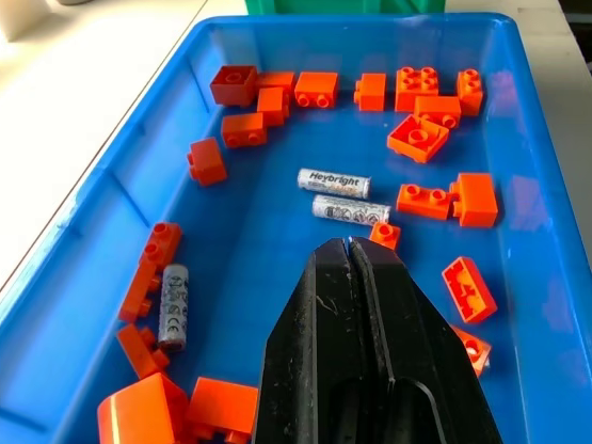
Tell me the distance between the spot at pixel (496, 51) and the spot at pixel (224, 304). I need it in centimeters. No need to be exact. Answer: ~24 cm
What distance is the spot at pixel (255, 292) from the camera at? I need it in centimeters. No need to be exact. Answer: ~23 cm
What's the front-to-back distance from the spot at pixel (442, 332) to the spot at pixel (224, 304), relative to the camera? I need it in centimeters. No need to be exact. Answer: ~16 cm
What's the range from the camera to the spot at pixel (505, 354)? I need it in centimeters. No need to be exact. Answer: ~19 cm
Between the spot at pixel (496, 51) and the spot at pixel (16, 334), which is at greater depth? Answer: the spot at pixel (496, 51)
